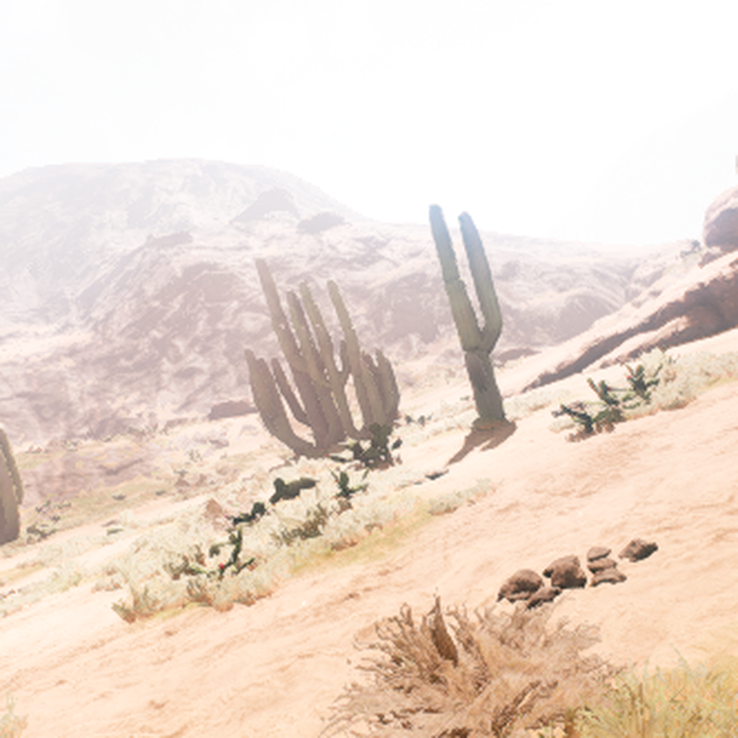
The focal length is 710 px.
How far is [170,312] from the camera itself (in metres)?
58.6

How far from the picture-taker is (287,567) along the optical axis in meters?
5.16

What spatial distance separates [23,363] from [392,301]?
29.6 m

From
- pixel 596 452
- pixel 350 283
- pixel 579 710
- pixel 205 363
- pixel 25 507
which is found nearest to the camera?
pixel 579 710

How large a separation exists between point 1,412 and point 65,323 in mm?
18248

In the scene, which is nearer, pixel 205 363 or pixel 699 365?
pixel 699 365

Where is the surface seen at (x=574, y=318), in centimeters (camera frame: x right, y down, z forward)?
(1370, -310, 4744)

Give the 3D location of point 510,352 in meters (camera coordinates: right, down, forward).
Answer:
(6.03, -0.57, 30.31)

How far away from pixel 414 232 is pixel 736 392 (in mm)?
70414

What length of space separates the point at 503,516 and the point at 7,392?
54.9 m

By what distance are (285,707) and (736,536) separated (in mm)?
2029

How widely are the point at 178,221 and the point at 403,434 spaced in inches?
2857

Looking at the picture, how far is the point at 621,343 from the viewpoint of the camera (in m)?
16.2

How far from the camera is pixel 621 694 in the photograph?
1699 millimetres

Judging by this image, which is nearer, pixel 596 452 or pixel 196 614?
pixel 196 614

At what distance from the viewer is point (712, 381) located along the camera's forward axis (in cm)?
808

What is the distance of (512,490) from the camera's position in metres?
5.66

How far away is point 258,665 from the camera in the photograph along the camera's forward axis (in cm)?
329

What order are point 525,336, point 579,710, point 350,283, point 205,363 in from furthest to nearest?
point 350,283, point 205,363, point 525,336, point 579,710

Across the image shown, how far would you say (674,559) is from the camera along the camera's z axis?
9.53 ft

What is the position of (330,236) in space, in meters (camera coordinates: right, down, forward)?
(-3.44, -11.58, 65.81)

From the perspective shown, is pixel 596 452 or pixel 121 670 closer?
pixel 121 670

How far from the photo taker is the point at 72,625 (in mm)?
5976
